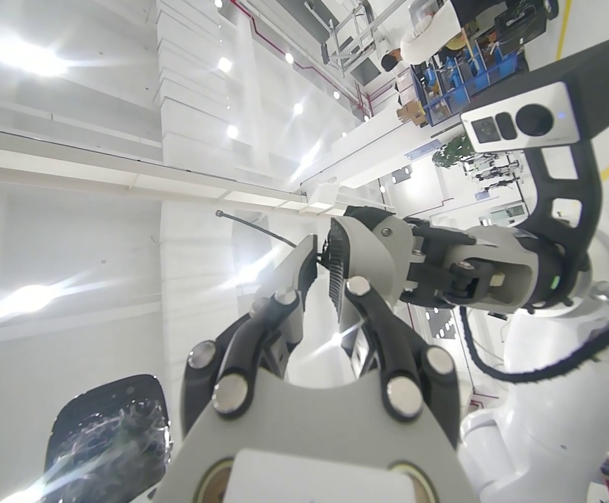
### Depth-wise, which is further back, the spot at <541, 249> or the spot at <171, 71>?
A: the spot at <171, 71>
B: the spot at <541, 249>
A

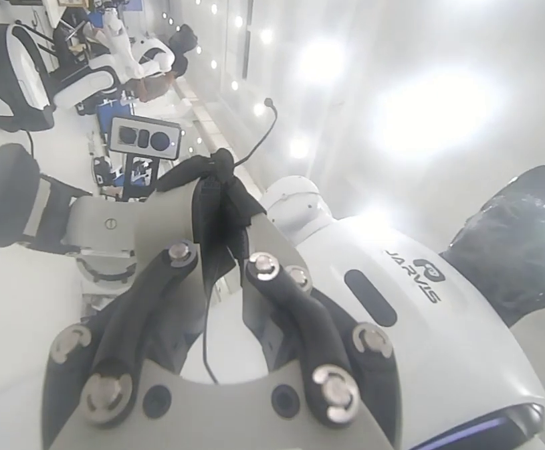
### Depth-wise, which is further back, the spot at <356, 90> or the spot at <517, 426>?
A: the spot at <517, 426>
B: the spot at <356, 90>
B

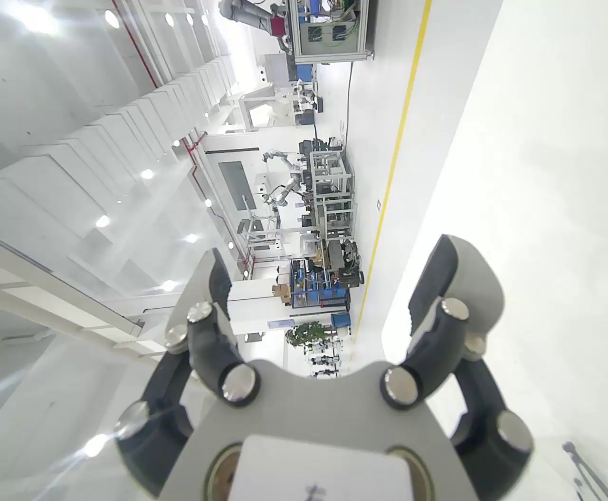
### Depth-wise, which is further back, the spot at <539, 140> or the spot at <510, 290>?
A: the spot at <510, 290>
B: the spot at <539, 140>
A

